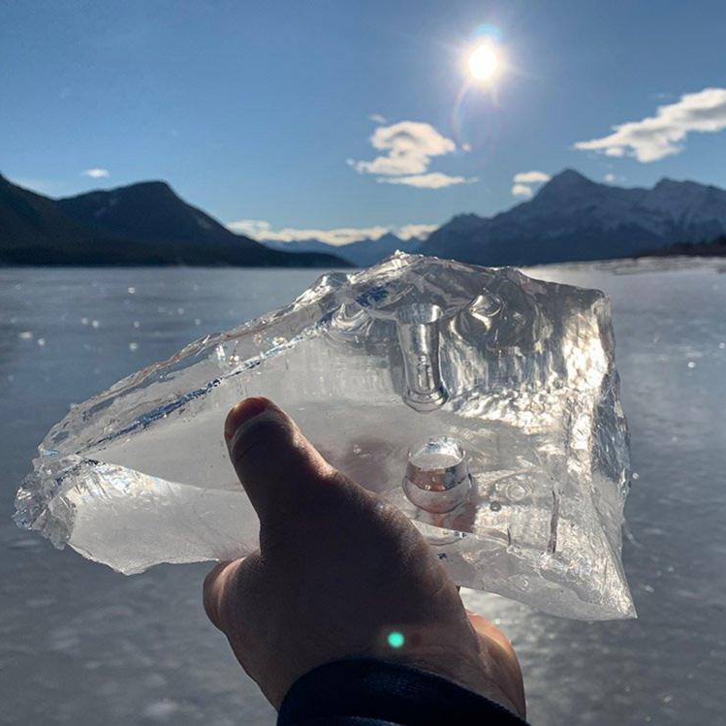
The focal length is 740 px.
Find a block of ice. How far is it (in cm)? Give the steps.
Position in the image: (384, 418)
Edge pixels: (40, 452), (621, 423)
Apparent span = sqrt((621 - 40)^2 + (452 - 423)^2) = 582 px
Actual span: about 28.0 cm
Distance = focal length * actual span / apparent span = 740 * 28.0 / 582 = 35.6 cm
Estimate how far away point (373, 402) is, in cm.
36.6
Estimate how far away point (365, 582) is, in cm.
26.1
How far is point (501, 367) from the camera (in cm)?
40.7
